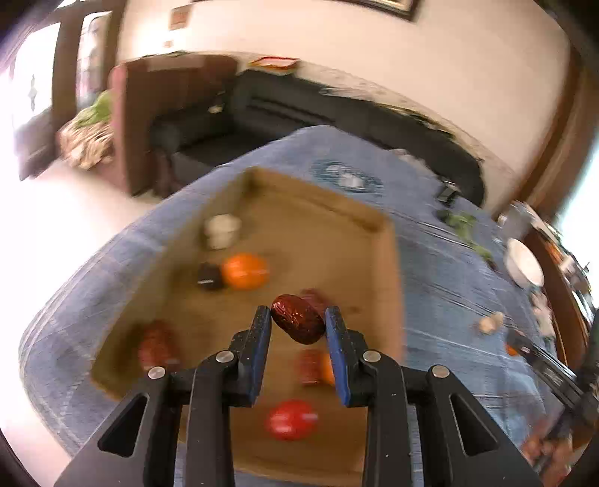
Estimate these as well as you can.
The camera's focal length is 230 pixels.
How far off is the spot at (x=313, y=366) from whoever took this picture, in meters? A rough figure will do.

0.15

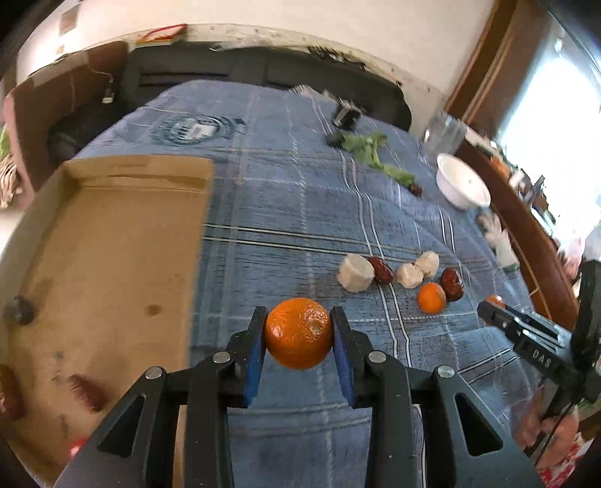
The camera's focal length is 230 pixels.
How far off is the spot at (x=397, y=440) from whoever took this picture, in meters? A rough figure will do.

0.04

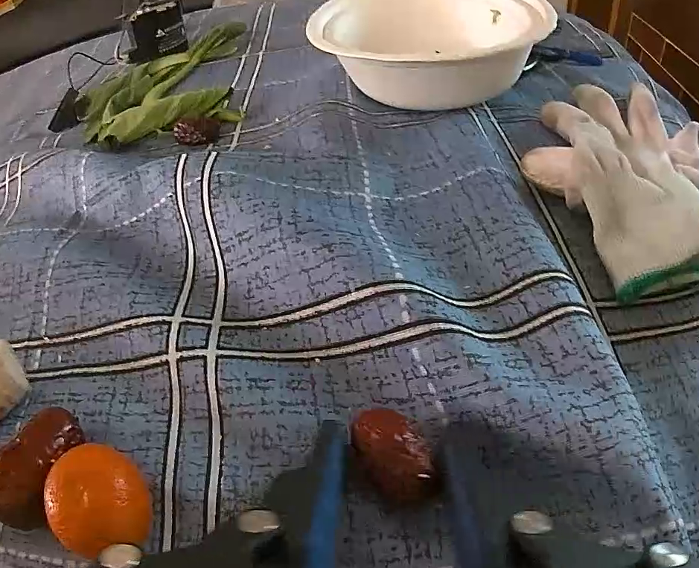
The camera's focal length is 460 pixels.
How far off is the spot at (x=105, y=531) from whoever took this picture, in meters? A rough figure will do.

0.09

